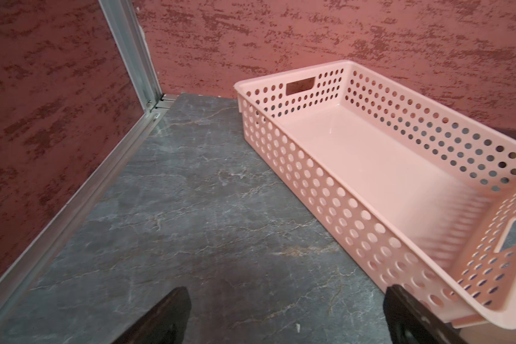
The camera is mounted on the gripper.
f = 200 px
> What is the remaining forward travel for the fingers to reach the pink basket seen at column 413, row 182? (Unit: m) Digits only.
0.208
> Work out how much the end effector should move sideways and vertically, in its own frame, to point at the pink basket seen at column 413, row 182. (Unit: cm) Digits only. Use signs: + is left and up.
-18.9, -5.2
